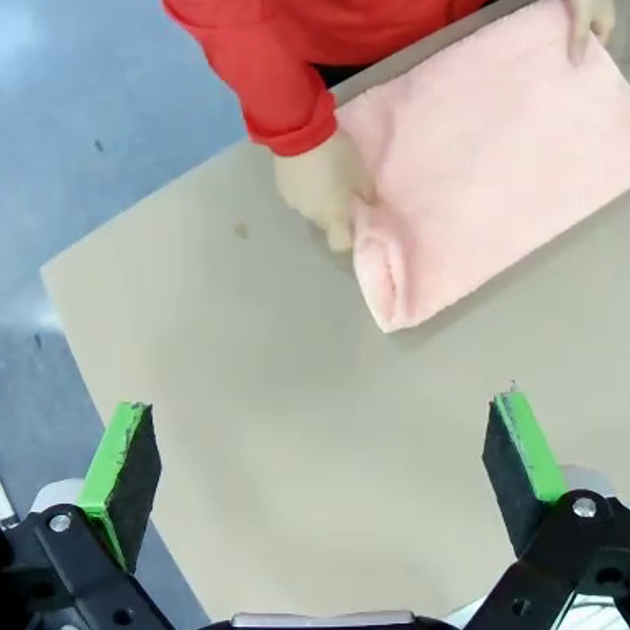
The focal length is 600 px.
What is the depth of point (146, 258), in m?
0.70
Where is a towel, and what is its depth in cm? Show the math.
Pixel: (507, 156)
Opposite edges: (416, 64), (536, 249)
Apparent size = sqrt((536 - 416)^2 + (249 - 64)^2) = 221 px
True size: about 25.7 cm
Depth = focal length * true size / apparent size = 600 * 25.7 / 221 = 69.8 cm
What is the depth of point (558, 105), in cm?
66.6
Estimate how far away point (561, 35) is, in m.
0.68
